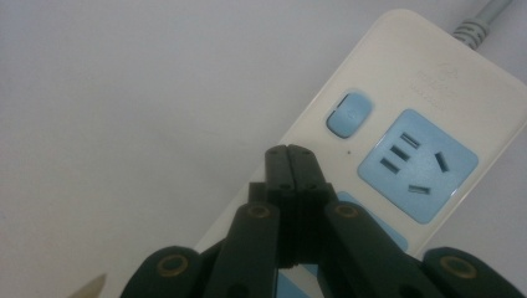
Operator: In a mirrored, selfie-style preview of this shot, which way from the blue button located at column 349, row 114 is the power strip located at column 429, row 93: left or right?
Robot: left
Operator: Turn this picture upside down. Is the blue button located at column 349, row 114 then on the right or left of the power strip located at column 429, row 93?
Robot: right
